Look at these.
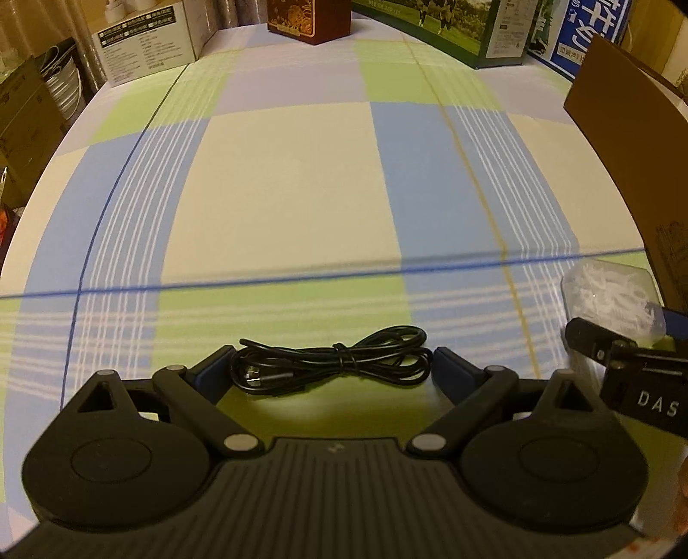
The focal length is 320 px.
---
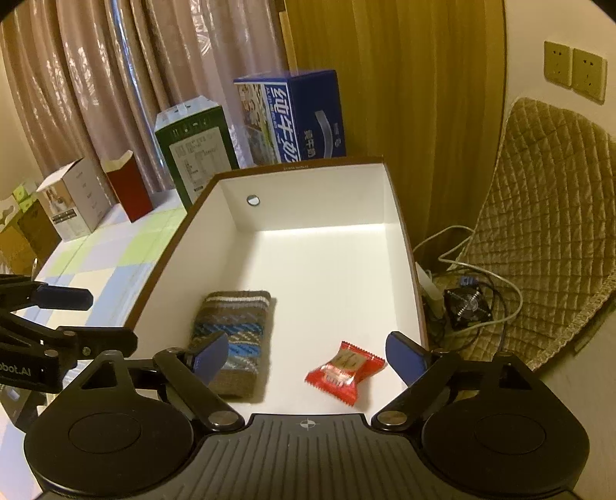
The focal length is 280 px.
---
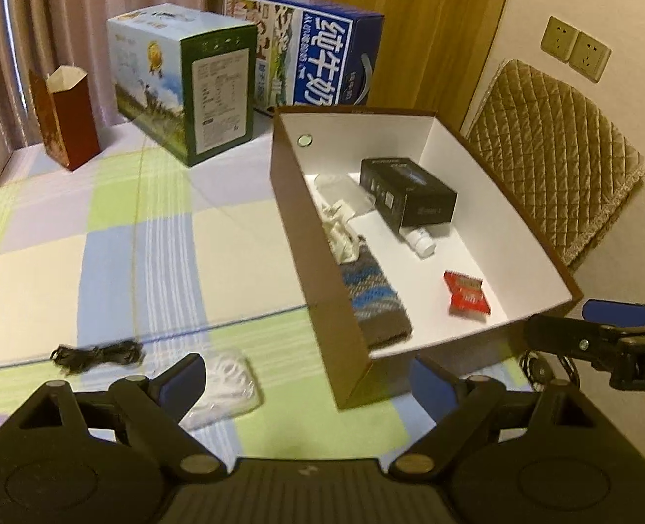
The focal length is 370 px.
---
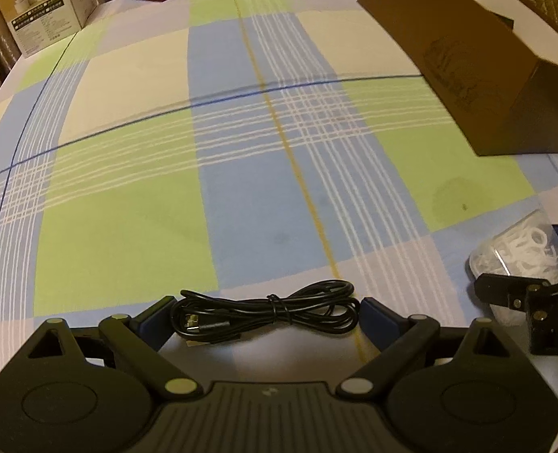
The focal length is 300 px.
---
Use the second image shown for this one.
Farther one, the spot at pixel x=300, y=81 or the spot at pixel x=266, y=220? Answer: the spot at pixel x=266, y=220
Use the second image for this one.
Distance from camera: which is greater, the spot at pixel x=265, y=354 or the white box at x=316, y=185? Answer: the white box at x=316, y=185
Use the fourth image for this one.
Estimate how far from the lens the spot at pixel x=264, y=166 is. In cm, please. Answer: 21.6 cm
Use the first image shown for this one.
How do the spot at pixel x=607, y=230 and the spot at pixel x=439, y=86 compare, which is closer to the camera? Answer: the spot at pixel x=607, y=230
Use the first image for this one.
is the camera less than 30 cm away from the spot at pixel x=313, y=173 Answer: yep
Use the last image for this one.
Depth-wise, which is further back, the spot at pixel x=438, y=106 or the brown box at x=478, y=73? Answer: the spot at pixel x=438, y=106
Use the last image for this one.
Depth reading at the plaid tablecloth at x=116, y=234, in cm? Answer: 19.0 cm
